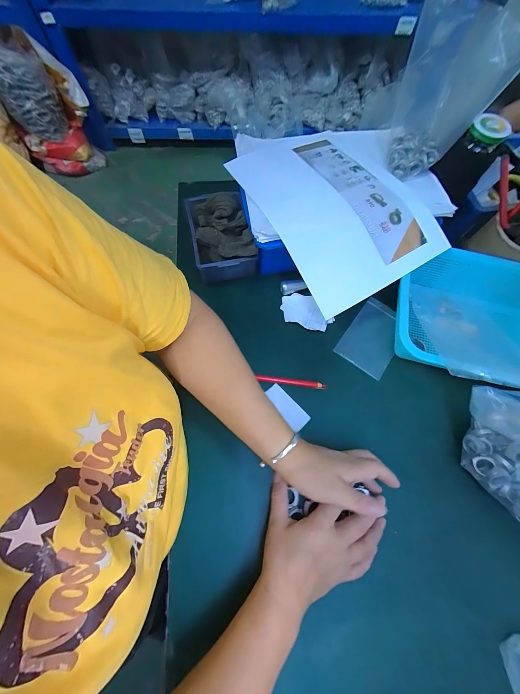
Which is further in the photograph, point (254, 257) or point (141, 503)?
point (254, 257)

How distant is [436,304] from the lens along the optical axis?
41.9 cm

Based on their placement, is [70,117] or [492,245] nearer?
[492,245]

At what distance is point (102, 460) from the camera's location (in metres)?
0.182

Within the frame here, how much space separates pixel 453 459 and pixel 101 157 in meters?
2.366

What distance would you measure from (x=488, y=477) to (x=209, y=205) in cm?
54.3

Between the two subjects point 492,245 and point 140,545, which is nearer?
point 140,545

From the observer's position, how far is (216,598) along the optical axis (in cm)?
29.1

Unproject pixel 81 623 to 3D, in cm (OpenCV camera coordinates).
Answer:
(-11.1, 17.2, 16.1)

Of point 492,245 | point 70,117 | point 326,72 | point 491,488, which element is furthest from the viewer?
point 70,117

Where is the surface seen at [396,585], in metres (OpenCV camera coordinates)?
(0.158, 0.274, 0.299)

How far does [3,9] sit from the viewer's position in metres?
1.444

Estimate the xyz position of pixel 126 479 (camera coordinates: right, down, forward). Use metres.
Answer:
(-0.103, 0.103, 0.201)

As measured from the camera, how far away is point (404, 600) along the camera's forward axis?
295 millimetres

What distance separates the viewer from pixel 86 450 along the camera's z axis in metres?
0.169

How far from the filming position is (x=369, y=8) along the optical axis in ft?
3.455

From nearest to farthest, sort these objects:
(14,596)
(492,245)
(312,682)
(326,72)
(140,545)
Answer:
(14,596) → (140,545) → (312,682) → (492,245) → (326,72)

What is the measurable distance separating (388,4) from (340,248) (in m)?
1.462

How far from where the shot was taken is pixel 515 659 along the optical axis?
0.889ft

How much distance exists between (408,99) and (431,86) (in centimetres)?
3.1

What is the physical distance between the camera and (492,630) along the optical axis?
290 mm

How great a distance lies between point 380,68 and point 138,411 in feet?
5.952

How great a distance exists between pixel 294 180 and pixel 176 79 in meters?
1.804
